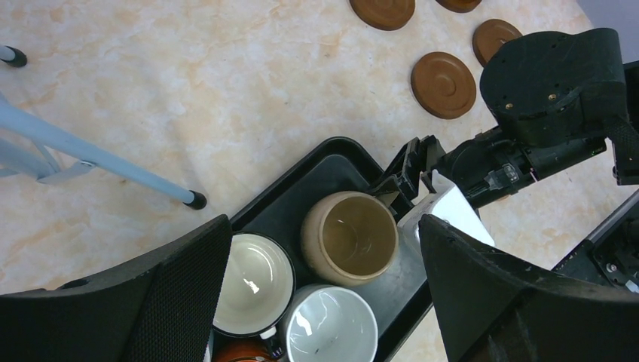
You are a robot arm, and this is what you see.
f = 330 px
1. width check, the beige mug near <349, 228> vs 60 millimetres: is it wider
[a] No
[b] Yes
[b] Yes
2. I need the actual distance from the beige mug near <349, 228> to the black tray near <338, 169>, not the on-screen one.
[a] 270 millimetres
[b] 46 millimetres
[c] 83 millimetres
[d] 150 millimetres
[c] 83 millimetres
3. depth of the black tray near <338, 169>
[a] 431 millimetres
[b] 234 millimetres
[a] 431 millimetres
